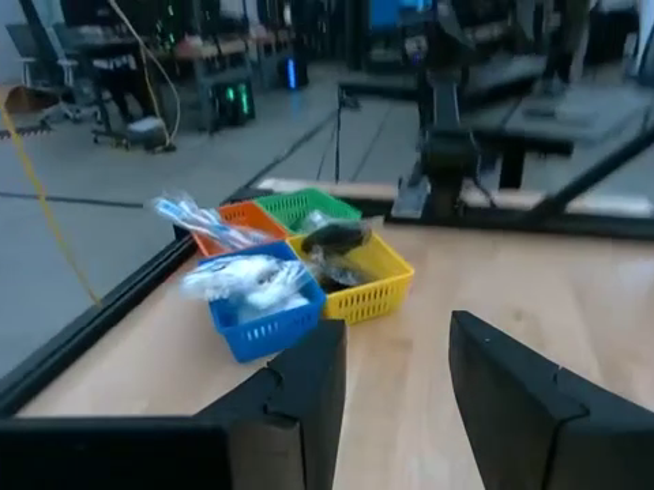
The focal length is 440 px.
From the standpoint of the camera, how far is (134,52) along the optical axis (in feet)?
14.687

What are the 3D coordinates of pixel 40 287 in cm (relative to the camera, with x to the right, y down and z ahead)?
(-141.6, 21.3, 225.5)

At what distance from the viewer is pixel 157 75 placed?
465.9cm

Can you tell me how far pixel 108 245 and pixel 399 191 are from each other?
91.44 inches

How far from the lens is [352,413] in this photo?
40.0 centimetres

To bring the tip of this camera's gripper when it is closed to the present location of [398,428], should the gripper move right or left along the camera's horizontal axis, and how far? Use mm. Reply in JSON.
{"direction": "right", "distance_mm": 46}

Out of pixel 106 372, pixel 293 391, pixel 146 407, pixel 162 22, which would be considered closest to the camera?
pixel 293 391

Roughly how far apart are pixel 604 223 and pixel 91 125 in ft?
18.843

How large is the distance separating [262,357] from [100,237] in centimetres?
263.0

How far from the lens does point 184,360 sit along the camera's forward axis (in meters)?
0.478

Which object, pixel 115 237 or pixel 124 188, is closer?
pixel 115 237

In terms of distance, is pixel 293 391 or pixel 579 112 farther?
pixel 579 112

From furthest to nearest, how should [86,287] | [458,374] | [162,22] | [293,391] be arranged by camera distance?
[162,22] > [86,287] > [458,374] > [293,391]

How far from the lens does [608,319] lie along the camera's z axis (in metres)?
0.488

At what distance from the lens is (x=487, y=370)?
79 mm

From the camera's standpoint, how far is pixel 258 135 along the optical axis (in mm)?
4718

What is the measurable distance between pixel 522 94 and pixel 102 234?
2498 mm

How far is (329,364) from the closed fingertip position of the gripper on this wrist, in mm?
36

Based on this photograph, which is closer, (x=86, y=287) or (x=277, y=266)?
(x=277, y=266)

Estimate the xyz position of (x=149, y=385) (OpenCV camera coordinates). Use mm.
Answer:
(-177, 141, 449)

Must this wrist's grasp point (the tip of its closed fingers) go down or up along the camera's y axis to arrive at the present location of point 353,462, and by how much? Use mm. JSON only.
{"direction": "down", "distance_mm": 157}

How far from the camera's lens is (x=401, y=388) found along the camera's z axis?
1.380 feet

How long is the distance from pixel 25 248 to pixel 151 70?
2636mm

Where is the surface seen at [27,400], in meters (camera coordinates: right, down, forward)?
(-0.283, 0.148, 0.432)

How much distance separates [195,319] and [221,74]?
193.26 inches

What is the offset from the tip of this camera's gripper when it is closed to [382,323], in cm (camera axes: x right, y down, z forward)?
(4.8, 7.1, 40.4)

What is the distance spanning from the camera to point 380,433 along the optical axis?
378mm
